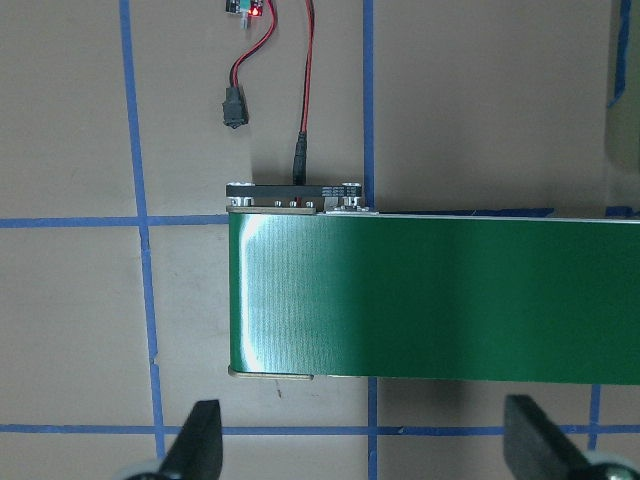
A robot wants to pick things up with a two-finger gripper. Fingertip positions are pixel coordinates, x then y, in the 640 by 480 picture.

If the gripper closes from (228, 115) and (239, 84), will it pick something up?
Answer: No

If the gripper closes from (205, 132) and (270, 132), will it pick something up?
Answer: No

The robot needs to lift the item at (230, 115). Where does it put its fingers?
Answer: [[214, 108], [256, 104]]

